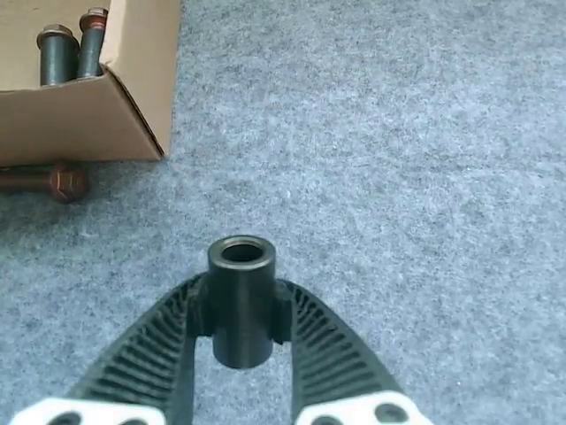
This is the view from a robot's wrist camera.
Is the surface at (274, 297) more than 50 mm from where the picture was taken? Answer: yes
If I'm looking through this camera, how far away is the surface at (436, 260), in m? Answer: Relative to the camera, the surface at (436, 260) sits at a depth of 0.173 m.
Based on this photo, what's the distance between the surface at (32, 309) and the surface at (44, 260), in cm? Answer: The Euclidean distance from the surface at (32, 309) to the surface at (44, 260) measures 2.2 cm.
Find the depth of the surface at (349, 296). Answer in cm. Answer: Along the camera's viewing axis, the surface at (349, 296) is 17.0 cm out.
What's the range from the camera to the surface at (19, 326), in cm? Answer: The surface at (19, 326) is at a depth of 17.4 cm.
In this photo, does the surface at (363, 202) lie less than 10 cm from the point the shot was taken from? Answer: no
